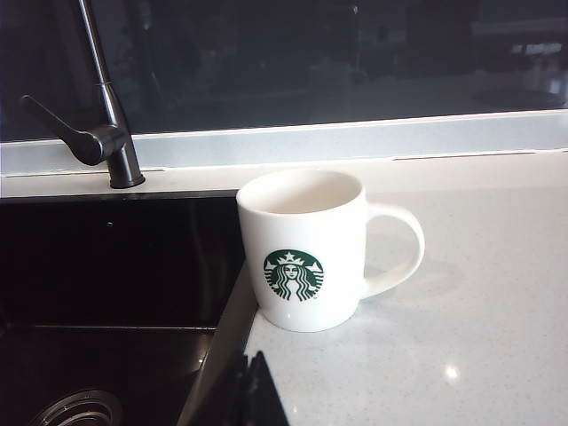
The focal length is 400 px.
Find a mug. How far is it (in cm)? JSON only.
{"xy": [304, 217], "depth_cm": 22.9}
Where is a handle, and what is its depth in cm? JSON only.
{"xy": [382, 283], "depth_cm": 29.7}
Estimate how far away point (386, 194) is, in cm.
47.0
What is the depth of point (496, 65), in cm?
53.2
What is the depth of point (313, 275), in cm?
24.8
